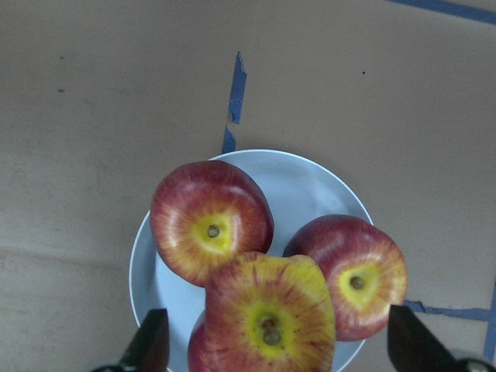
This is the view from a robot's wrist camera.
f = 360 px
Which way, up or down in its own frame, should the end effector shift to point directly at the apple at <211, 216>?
up

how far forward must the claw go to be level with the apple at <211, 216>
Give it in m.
0.042

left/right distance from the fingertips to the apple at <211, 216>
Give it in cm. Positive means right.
-3.4

